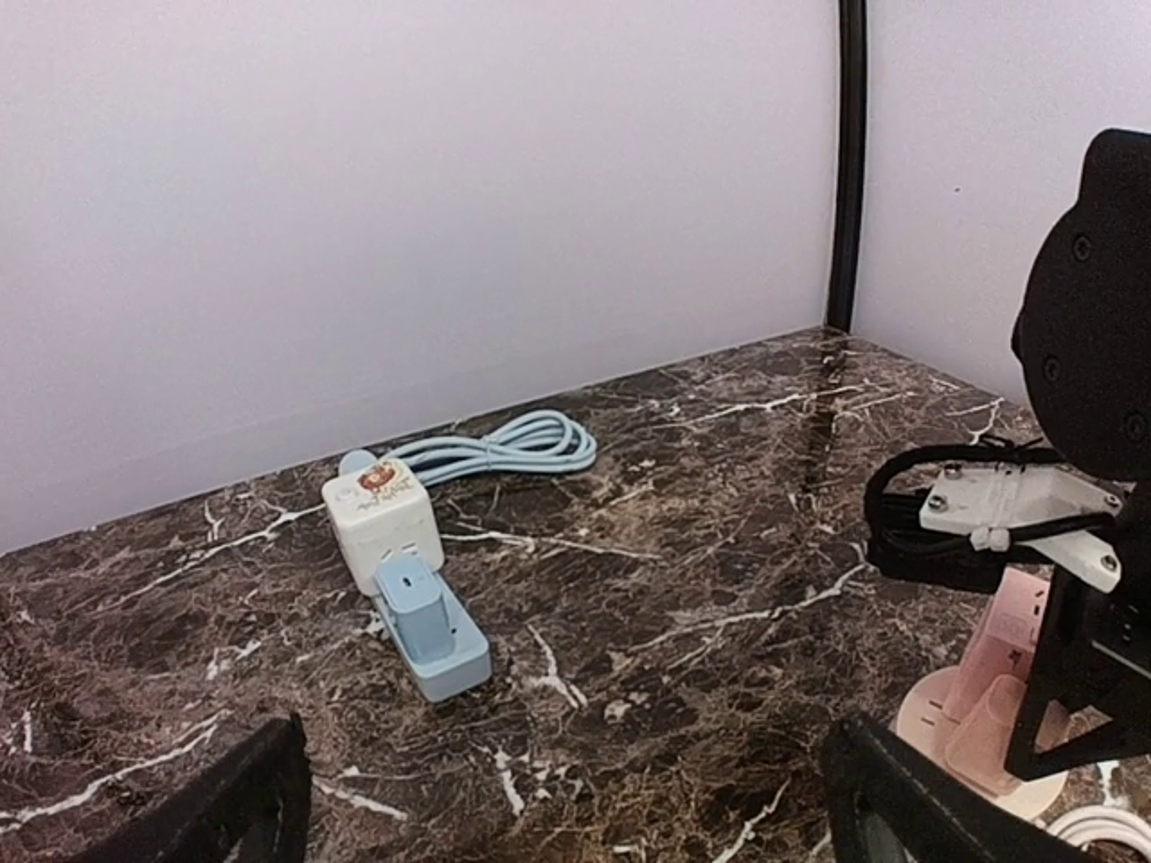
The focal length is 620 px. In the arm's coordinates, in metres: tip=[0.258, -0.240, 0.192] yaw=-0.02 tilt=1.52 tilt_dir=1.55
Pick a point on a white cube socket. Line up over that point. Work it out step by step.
White cube socket: pixel (378, 524)
Where the gripper would land: below the picture
Error right in the picture ≈ -0.109 m
Error up in the picture ≈ 0.215 m
Picture right, in the arm's axes = (cos(yaw), sin(yaw)) = (cos(-0.02), sin(-0.02)) = (1.000, -0.020)
Picture up, in the arm's axes = (-sin(yaw), cos(yaw)) = (0.020, 1.000)
Move = error right * picture right + error up * picture up = -0.109 * (1.000, -0.020) + 0.215 * (0.020, 1.000) = (-0.105, 0.217) m
Target = tip + move = (0.258, -0.240) + (-0.105, 0.217) = (0.153, -0.023) m
Length of the move = sqrt((-0.105)^2 + 0.217^2) = 0.241 m
Lined up to begin with (within 0.02 m)? 0.241 >= 0.02, so no
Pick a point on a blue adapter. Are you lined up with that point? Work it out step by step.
Blue adapter: pixel (432, 628)
Where the gripper would land: below the picture
Error right in the picture ≈ -0.073 m
Error up in the picture ≈ 0.163 m
Picture right, in the arm's axes = (cos(yaw), sin(yaw)) = (cos(-0.02), sin(-0.02)) = (1.000, -0.020)
Picture up, in the arm's axes = (-sin(yaw), cos(yaw)) = (0.020, 1.000)
Move = error right * picture right + error up * picture up = -0.073 * (1.000, -0.020) + 0.163 * (0.020, 1.000) = (-0.070, 0.164) m
Target = tip + move = (0.258, -0.240) + (-0.070, 0.164) = (0.188, -0.076) m
Length of the move = sqrt((-0.070)^2 + 0.164^2) = 0.178 m
Lined up (within 0.02 m)? 0.178 >= 0.02, so no
